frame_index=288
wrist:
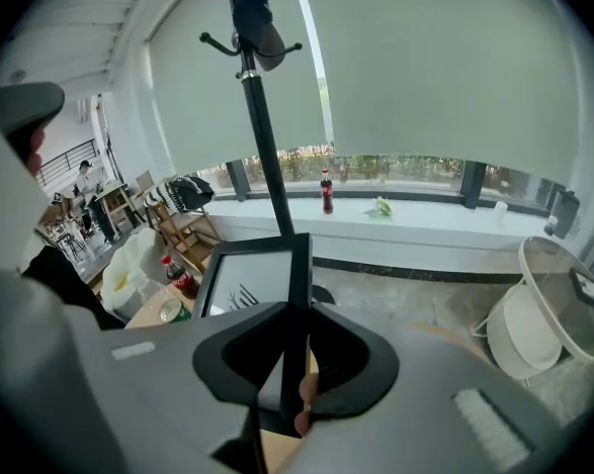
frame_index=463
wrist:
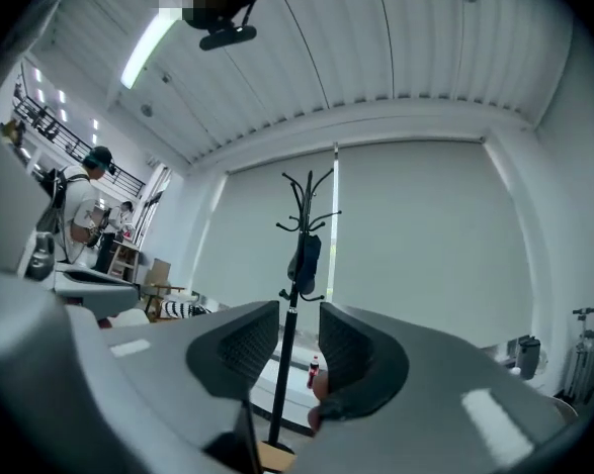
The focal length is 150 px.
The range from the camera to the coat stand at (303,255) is 69.1cm.
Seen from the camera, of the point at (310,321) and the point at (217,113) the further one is the point at (217,113).
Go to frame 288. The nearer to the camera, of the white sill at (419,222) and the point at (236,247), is the point at (236,247).
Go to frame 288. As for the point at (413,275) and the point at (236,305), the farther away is the point at (413,275).
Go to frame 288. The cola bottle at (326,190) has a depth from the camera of 74.4cm.
